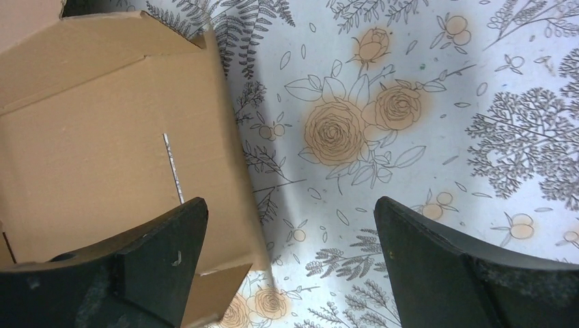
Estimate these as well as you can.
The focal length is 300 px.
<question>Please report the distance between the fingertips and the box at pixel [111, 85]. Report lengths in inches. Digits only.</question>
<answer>7.6</answer>
